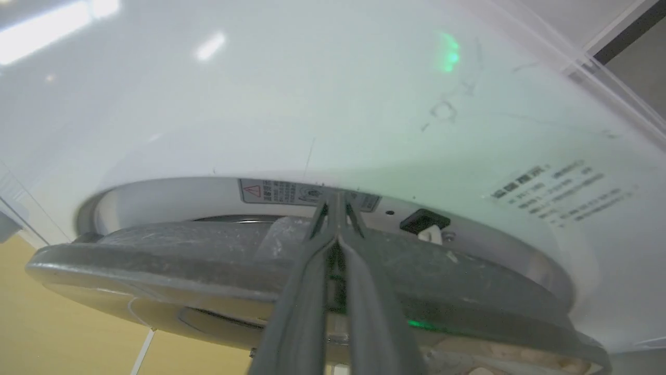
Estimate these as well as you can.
Where along the depth axis is point [168, 114], counting from the camera? [millimetres] A rough figure will do. Say it as you would aloud. -> ninety-one millimetres
please estimate depth for point [346, 73]
[millimetres] A rough figure will do. Say it as you would aloud. -> seventy-two millimetres
What distance separates point [276, 87] from point [424, 120]? [millimetres] A rough figure will do. Say it as you would aloud. -> forty-seven millimetres
Which object, point [603, 164] or point [115, 157], has more distance to the camera? -> point [115, 157]
I'd like to know the distance between point [603, 164] and point [115, 157]. [millimetres] A rough figure will do. Say it as you would aloud. -> one hundred ninety-six millimetres
